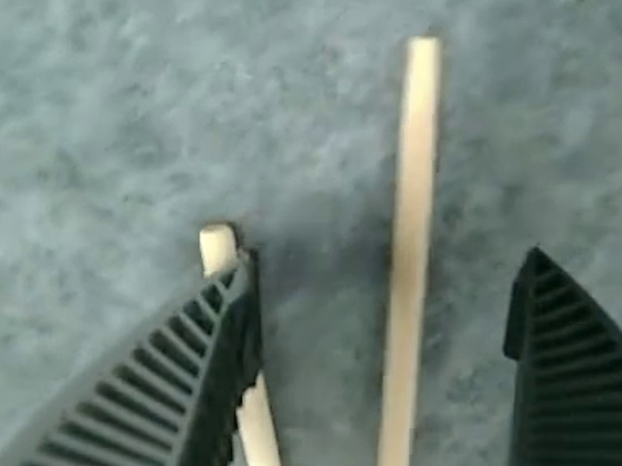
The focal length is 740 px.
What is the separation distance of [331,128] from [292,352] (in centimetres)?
4.4

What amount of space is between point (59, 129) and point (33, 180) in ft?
0.033

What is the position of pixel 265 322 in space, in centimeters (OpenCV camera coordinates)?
(-0.8, 1.7, 13.9)

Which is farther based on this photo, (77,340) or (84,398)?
(77,340)

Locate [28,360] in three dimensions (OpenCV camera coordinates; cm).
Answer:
(-5.1, 2.3, 13.8)

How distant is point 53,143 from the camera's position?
12.2cm

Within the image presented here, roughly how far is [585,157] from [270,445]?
0.257ft

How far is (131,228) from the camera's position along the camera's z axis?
5.07 inches

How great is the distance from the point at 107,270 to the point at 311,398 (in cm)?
4.6

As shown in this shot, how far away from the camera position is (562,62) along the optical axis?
122mm

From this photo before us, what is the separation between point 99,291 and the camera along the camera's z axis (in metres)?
0.134

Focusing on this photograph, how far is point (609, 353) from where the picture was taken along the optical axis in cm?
9.9

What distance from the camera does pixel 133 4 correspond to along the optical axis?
11.3cm

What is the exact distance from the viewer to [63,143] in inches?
4.80

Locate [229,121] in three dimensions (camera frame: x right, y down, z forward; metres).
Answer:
(-0.013, -0.018, 0.122)

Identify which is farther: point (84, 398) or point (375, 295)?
point (375, 295)

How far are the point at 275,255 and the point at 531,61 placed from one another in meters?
0.055

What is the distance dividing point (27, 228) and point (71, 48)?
3.2cm

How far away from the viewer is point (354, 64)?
0.119 meters

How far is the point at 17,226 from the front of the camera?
127 millimetres
